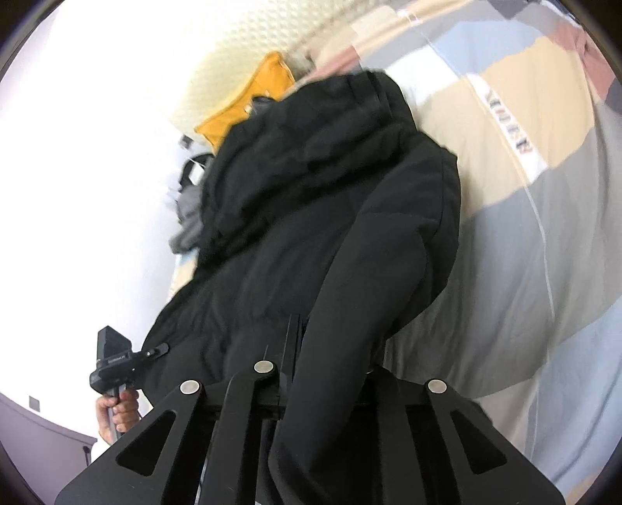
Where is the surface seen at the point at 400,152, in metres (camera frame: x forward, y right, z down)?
(0.226, 0.098, -0.114)

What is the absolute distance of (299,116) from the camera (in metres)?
0.269

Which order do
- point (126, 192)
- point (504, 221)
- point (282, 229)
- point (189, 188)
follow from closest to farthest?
1. point (504, 221)
2. point (282, 229)
3. point (189, 188)
4. point (126, 192)

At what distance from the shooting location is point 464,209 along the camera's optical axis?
192 mm

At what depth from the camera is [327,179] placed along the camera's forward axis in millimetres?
273

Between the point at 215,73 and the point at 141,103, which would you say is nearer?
the point at 215,73

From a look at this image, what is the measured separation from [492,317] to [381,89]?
29.2 centimetres

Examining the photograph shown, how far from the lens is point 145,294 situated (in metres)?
1.225

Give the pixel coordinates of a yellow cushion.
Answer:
(245, 104)

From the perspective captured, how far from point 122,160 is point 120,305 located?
1.049m

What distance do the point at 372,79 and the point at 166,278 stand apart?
155.1 centimetres

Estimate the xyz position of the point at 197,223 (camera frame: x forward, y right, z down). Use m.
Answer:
(0.806, -0.408, -0.130)

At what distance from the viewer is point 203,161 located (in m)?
1.422

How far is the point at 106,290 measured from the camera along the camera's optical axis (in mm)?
1026

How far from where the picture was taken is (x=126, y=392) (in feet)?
0.880

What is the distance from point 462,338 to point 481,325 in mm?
19

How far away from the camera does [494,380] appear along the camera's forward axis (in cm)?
11.6

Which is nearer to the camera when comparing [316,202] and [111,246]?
[316,202]
